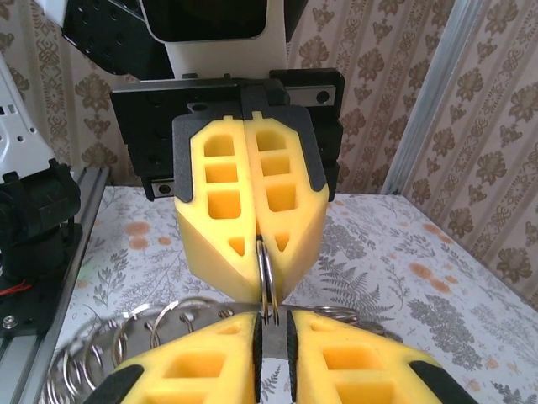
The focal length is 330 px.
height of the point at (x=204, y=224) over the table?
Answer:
The point at (x=204, y=224) is 0.282 meters above the table.
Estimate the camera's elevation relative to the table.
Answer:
The lens's height over the table is 0.340 meters.
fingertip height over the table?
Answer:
The fingertips are 0.265 meters off the table.
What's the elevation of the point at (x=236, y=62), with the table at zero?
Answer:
The point at (x=236, y=62) is 0.320 meters above the table.
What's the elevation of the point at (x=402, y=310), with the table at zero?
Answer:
Measured up from the table, the point at (x=402, y=310) is at 0.000 meters.
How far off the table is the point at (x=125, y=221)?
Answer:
Relative to the table, the height of the point at (x=125, y=221) is 0.000 meters.
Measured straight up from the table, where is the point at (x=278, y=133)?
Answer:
Relative to the table, the height of the point at (x=278, y=133) is 0.304 meters.
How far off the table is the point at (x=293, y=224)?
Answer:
Relative to the table, the height of the point at (x=293, y=224) is 0.286 meters.
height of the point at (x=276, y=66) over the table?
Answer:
Measured up from the table, the point at (x=276, y=66) is at 0.321 meters.
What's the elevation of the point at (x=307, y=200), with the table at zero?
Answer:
Relative to the table, the height of the point at (x=307, y=200) is 0.291 meters.
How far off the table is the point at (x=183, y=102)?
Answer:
Measured up from the table, the point at (x=183, y=102) is at 0.304 meters.
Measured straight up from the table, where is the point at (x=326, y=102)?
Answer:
The point at (x=326, y=102) is 0.310 meters above the table.
